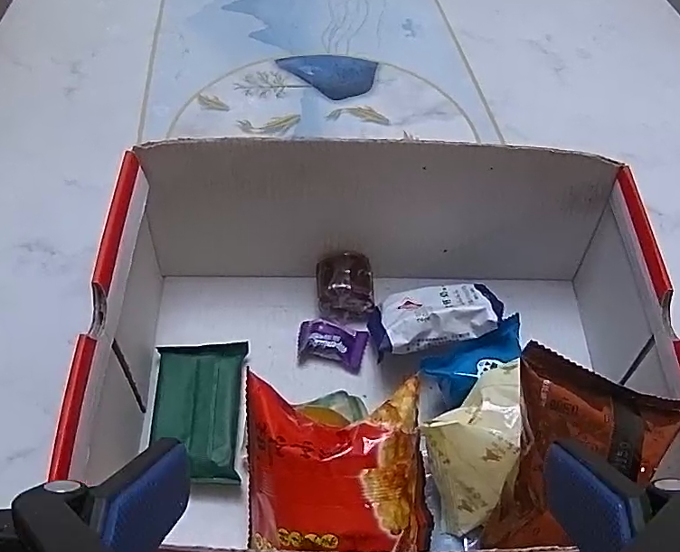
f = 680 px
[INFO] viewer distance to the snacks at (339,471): 274 mm.
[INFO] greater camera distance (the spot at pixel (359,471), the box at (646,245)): The box at (646,245).
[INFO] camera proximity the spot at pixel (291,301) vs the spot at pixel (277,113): The spot at pixel (291,301).
